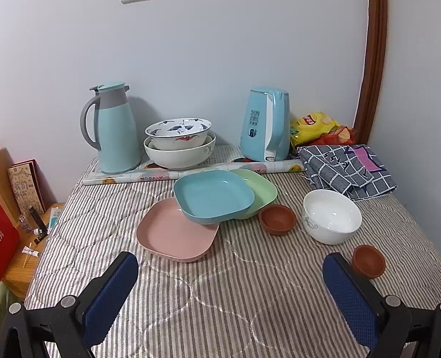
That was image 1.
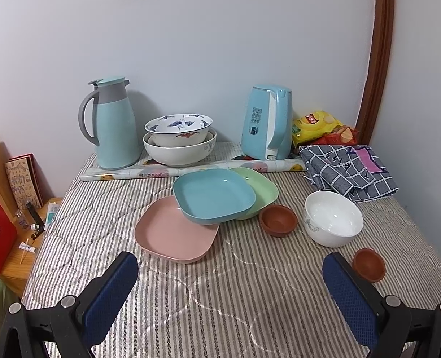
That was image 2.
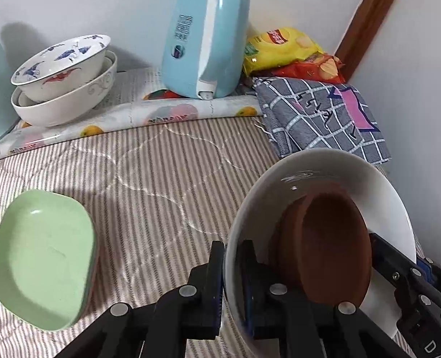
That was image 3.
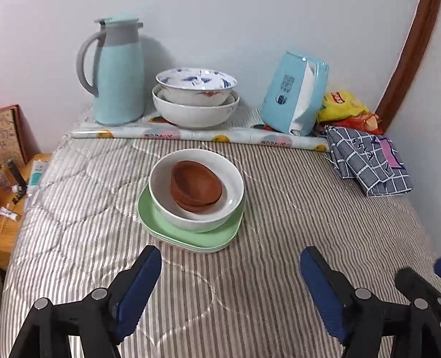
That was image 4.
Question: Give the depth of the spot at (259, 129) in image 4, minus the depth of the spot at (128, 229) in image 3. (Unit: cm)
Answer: 27.9

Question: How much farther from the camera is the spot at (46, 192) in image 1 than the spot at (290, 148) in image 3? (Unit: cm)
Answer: 38.6

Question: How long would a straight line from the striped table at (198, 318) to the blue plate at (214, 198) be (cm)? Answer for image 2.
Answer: 22.6

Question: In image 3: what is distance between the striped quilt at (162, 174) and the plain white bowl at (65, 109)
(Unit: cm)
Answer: 17.2

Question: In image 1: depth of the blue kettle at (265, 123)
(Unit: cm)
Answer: 56.2

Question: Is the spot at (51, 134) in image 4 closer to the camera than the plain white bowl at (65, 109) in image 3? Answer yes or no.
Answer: No

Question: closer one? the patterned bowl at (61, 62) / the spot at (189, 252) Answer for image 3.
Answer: spot at (189, 252)

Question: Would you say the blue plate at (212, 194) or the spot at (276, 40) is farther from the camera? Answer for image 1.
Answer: spot at (276, 40)

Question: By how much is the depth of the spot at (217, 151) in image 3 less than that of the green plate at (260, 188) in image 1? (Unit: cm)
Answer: 18.7

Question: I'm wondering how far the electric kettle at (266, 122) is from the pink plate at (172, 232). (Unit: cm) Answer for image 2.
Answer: 35.7

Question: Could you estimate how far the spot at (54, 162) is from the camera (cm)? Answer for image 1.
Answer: 66.1

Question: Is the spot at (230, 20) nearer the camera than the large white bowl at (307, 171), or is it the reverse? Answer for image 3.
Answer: large white bowl at (307, 171)

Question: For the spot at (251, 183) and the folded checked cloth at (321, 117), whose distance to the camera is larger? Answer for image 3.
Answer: folded checked cloth at (321, 117)

